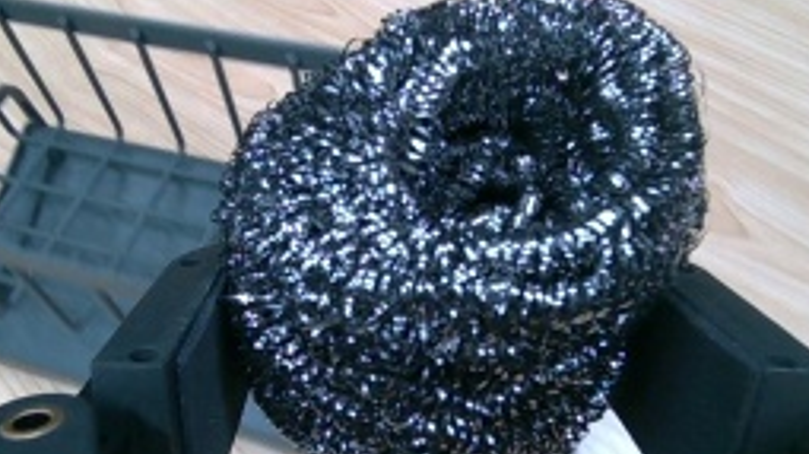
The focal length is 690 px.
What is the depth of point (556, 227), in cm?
7.1
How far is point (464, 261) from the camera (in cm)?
6.9
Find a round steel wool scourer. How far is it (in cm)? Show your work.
Location: (461, 217)
Opposite edges: (258, 117), (627, 322)
Apparent size = sqrt((627 - 258)**2 + (322 - 117)**2) = 422 px
True size ~ 4.9 cm
Depth = focal length * true size / apparent size = 690 * 4.9 / 422 = 8.0 cm
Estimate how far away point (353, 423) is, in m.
0.075
